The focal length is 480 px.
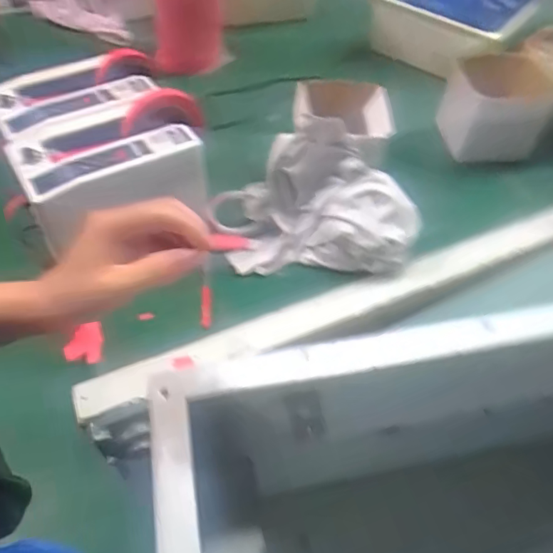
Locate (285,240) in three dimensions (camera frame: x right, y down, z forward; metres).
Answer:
(0.012, -0.049, 0.662)

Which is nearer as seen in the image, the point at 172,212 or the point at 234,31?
the point at 172,212

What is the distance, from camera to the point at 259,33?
3.424ft

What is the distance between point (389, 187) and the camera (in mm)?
617

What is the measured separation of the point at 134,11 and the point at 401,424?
132.2 centimetres

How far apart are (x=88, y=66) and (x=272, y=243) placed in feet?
1.268

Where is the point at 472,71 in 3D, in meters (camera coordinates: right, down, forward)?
(0.332, -0.346, 0.815)

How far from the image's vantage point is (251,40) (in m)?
1.027

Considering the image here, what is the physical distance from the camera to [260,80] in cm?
95.0

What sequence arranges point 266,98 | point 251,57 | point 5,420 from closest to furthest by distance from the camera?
point 5,420 → point 266,98 → point 251,57

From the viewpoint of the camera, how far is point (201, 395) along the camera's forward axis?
0.729ft

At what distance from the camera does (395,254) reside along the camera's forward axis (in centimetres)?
61.8

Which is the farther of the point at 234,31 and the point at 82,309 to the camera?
the point at 234,31

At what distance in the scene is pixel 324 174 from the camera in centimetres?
65.8

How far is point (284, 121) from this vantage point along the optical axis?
2.805 ft

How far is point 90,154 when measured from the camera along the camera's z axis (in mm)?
581

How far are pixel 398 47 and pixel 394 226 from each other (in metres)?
0.538

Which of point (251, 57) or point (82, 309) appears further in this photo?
point (251, 57)

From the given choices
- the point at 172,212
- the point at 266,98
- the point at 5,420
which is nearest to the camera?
the point at 172,212

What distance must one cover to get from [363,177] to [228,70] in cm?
48.7

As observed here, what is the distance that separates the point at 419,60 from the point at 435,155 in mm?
395

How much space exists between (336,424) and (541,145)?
2.171ft

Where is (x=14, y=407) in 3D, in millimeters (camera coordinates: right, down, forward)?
(-266, 134, 490)
